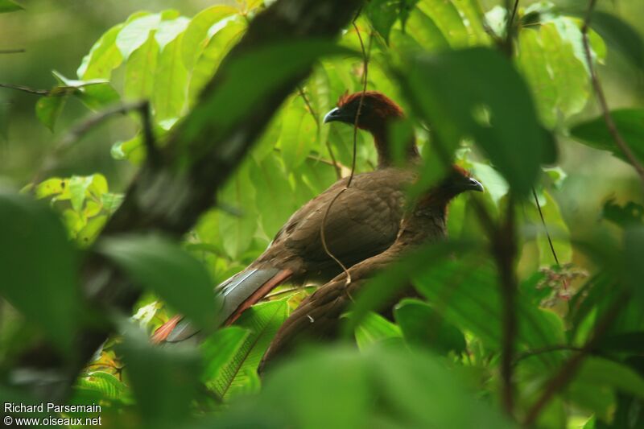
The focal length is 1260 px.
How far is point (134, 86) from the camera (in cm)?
123.5
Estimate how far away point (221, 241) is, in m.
1.25
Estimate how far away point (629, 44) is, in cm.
59.7
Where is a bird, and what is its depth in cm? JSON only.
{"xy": [342, 221], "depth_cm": 144.7}
